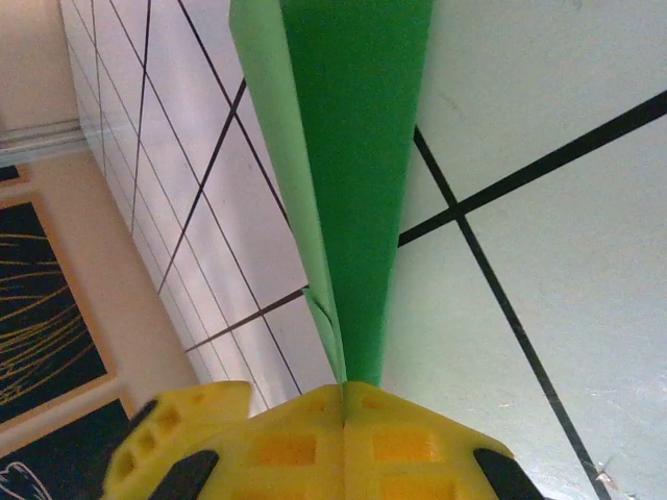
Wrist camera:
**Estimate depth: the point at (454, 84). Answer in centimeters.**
10.8 centimeters

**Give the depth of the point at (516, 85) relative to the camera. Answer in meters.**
0.095 meters

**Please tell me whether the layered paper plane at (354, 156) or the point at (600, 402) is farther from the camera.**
The layered paper plane at (354, 156)

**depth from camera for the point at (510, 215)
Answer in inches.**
4.3 inches

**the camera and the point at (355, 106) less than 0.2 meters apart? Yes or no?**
Yes

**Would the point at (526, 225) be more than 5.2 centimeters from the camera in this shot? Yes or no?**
Yes

